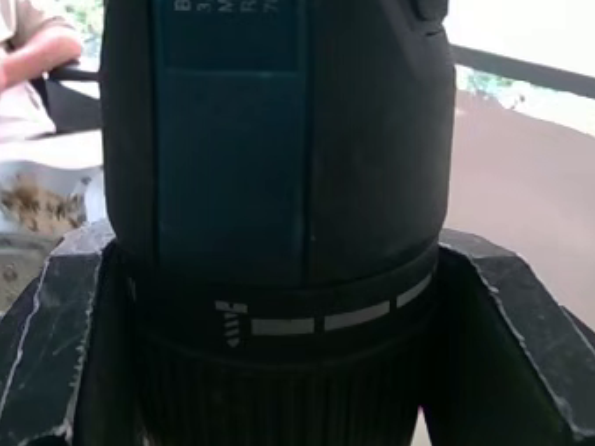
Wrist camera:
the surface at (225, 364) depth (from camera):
3 in
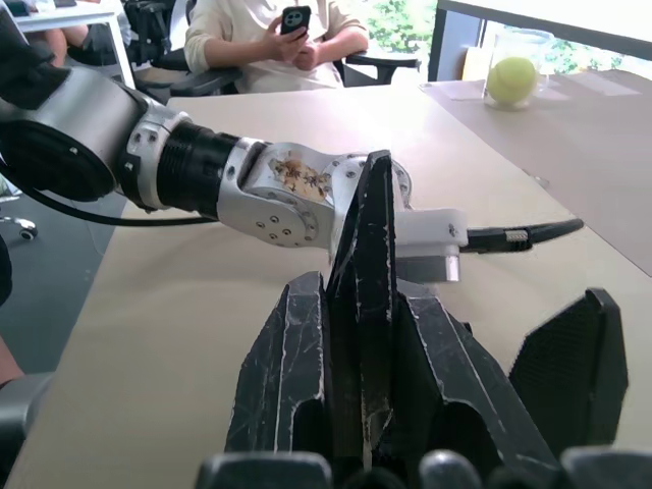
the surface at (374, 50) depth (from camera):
47 in
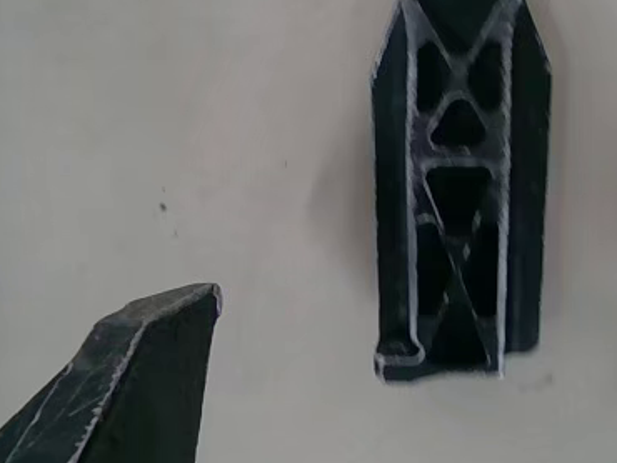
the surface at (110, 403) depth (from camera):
3 in
